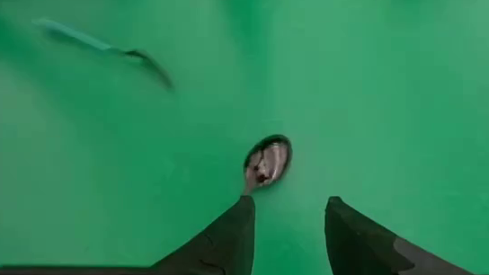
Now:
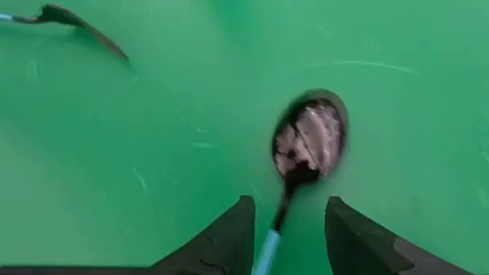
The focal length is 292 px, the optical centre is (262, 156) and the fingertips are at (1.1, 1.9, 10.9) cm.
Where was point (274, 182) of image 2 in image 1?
[242, 185]
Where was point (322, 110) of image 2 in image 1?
[281, 145]
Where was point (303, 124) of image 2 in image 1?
[267, 152]
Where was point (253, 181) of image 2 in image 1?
[231, 182]
